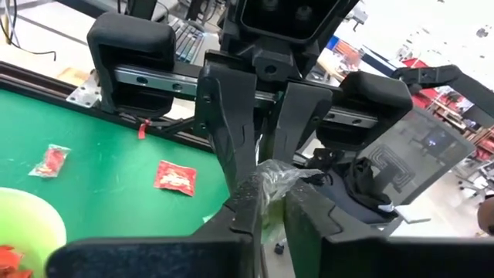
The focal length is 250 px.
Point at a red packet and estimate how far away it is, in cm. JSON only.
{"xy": [175, 177], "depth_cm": 53.9}
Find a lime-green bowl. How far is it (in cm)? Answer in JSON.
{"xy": [33, 232], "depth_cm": 28.7}
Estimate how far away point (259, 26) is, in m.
0.141
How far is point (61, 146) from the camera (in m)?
0.468
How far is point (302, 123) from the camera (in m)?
0.138
